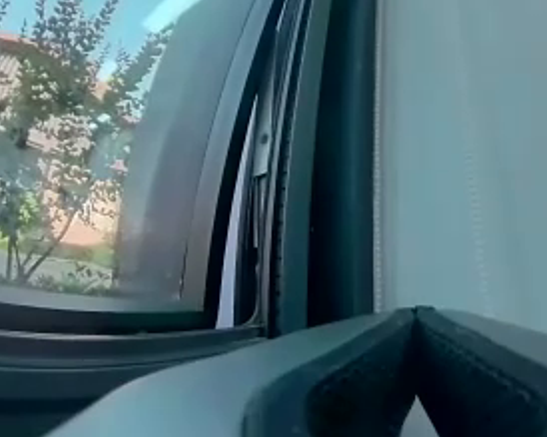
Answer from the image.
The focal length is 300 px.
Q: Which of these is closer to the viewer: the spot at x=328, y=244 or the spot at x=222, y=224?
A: The spot at x=328, y=244
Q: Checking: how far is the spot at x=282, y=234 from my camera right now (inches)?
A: Approx. 10.4 inches
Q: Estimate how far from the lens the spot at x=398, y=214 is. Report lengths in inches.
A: Approx. 10.4 inches
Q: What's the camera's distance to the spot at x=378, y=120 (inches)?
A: Approx. 11.5 inches
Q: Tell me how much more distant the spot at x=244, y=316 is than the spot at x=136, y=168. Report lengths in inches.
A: Approx. 1.9 inches
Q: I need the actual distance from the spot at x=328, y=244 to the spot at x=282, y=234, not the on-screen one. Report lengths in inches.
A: Approx. 1.7 inches
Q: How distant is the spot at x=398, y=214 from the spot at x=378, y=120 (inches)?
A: Approx. 4.2 inches
